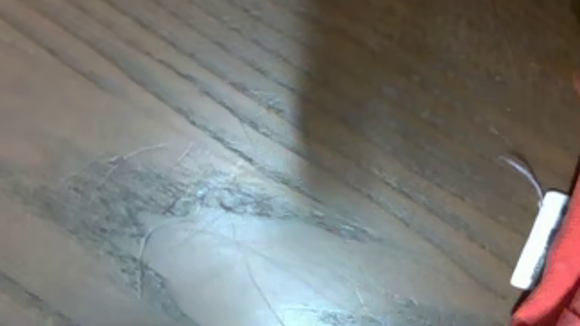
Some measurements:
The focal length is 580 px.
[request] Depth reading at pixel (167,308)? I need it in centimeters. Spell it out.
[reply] Nineteen centimetres.
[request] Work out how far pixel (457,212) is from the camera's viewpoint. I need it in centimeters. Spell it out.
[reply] Seventeen centimetres.
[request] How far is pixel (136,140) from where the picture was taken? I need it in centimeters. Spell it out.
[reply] Eighteen centimetres.
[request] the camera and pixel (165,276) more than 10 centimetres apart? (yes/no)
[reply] Yes.
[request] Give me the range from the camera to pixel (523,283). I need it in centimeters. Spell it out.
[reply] Seventeen centimetres.
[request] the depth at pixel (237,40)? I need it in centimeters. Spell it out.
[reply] Seventeen centimetres.
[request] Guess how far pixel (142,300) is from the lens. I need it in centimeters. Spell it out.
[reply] Nineteen centimetres.
